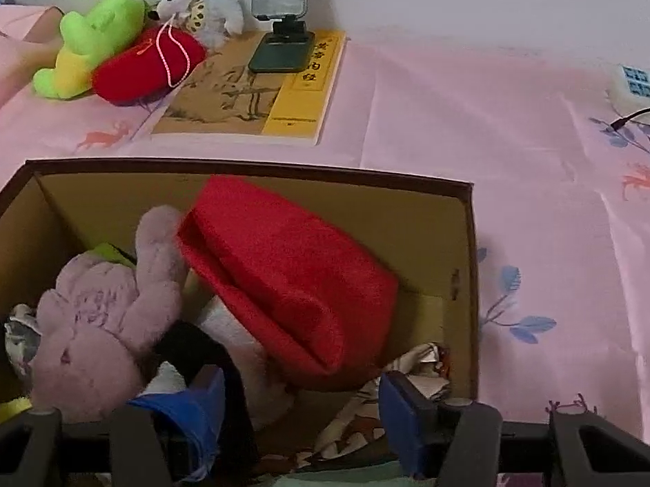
1. How long is the red fabric cushion at (303, 287) please?
(1) 0.47 m
(2) 0.26 m
(3) 0.14 m
(3)
2. When you look at this photo, can you tell me which of the two, the box at (66, 206) or the red fabric cushion at (303, 287), is positioned farther away from the camera that took it?
(1) the box
(2) the red fabric cushion
(1)
3. Where along the depth axis is the pink sheet at (629, 293), counting from the camera?
(1) 0.58 m
(2) 0.35 m
(3) 0.94 m
(4) 1.52 m
(2)
4. depth from camera for the power strip at (633, 88)
(1) 0.80 m
(2) 0.32 m
(3) 0.50 m
(3)
